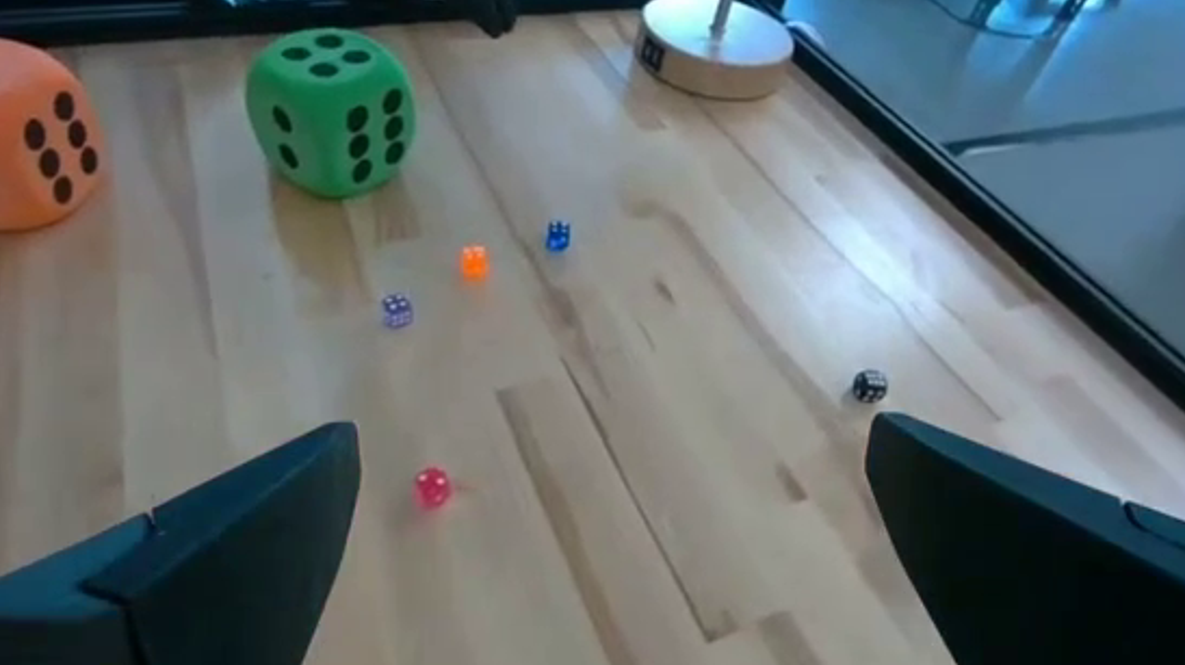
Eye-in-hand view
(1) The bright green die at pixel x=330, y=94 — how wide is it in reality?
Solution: 10.1 centimeters.
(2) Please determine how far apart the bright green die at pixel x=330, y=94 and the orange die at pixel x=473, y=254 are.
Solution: 12.4 centimeters.
